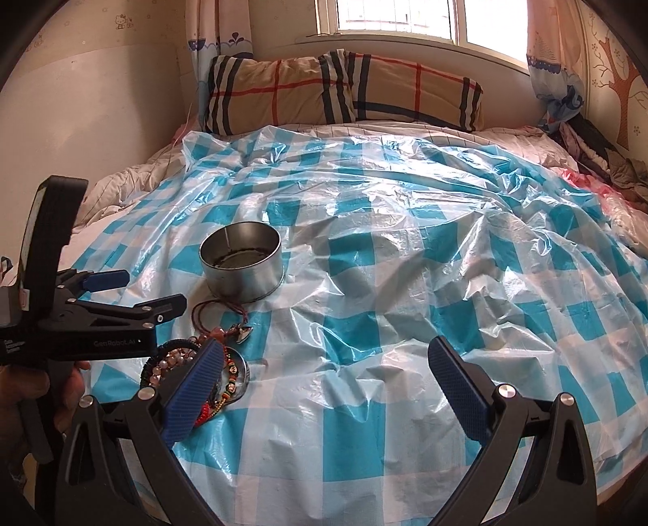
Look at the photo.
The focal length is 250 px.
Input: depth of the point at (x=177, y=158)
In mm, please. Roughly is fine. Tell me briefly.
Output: The point at (x=177, y=158) sits 710 millimeters from the camera.
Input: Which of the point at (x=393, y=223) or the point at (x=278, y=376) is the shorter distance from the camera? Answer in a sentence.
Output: The nearer to the camera, of the point at (x=393, y=223) and the point at (x=278, y=376), is the point at (x=278, y=376).
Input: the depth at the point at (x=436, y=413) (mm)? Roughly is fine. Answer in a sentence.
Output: In camera coordinates, the point at (x=436, y=413) has a depth of 140 millimeters.
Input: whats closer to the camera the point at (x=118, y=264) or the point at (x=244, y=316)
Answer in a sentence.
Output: From the camera's viewpoint, the closer of the point at (x=118, y=264) and the point at (x=244, y=316) is the point at (x=244, y=316).
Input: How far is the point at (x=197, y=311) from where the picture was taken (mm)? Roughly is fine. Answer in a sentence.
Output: In this image, the depth of the point at (x=197, y=311) is roughly 250 millimeters.
